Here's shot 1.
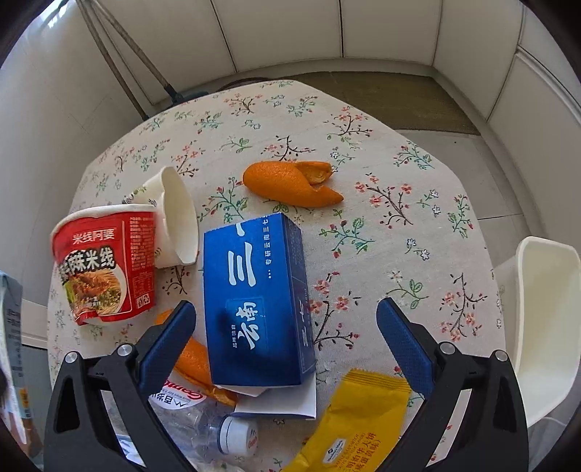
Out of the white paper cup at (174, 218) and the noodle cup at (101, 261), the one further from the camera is the white paper cup.
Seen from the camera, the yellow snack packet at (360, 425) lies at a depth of 4.3 inches.
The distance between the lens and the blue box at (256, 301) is 4.9 inches.
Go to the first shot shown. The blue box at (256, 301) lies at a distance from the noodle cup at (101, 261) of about 4.9 inches.
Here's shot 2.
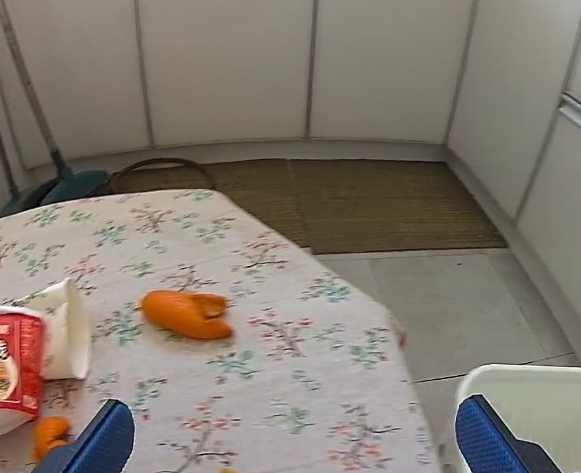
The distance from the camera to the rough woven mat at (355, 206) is 37.7 inches.
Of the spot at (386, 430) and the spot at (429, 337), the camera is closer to the spot at (386, 430).
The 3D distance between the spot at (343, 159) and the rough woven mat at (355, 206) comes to 8.8 inches.
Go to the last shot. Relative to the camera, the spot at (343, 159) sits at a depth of 44.3 inches.
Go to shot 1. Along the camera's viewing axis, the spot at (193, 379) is 5.1 inches out.
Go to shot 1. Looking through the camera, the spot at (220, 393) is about 4.8 inches away.
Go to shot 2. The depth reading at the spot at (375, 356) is 12.9 inches.
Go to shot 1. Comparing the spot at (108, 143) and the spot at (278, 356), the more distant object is the spot at (108, 143).
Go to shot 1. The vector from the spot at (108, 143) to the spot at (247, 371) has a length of 30.5 inches.
